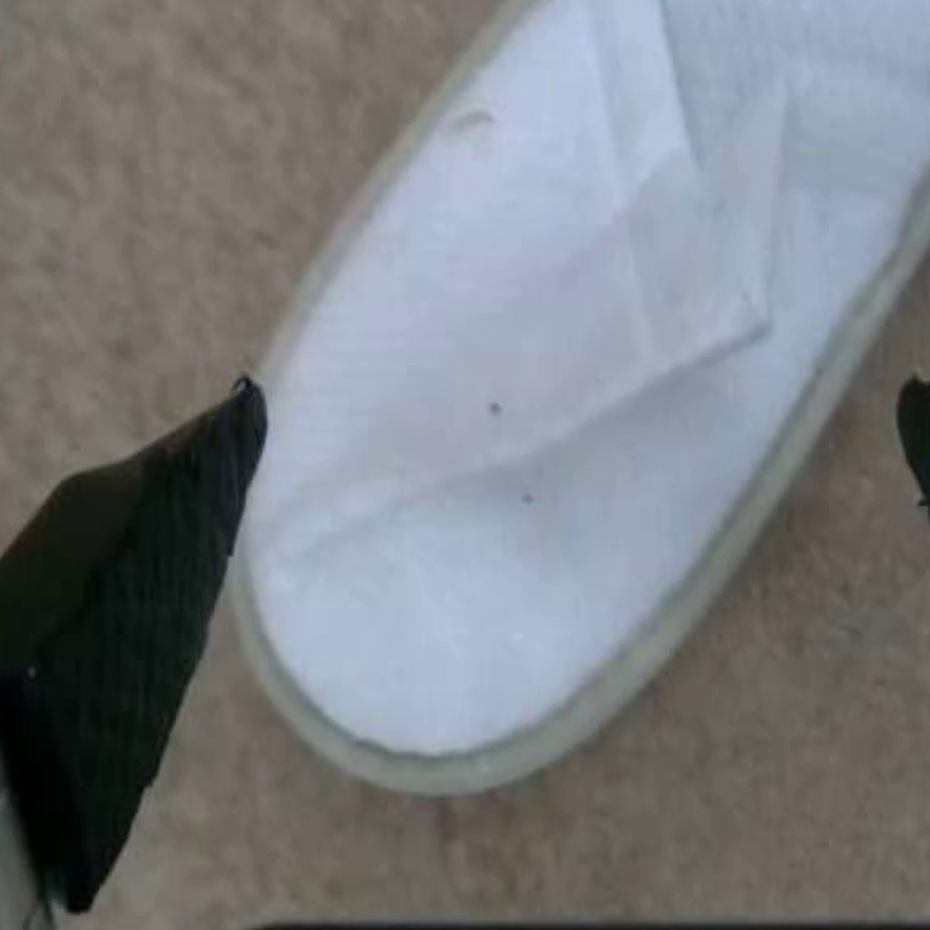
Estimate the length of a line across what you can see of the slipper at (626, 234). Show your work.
Physical size ≈ 10.5 cm
Edge pixels: (418, 115), (857, 367)
Size in pixels = √((857 - 418)² + (367 - 115)²) = 506 px
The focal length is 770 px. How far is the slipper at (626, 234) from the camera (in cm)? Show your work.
Depth = focal length × physical size / size in pixels = 770 × 10.5 / 506 = 16.0 cm
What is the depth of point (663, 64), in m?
0.156
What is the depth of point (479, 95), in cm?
16.4
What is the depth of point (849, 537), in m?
0.169
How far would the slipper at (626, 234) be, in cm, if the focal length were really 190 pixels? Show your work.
Depth = focal length × physical size / size in pixels = 190 × 10.5 / 506 = 3.9 cm
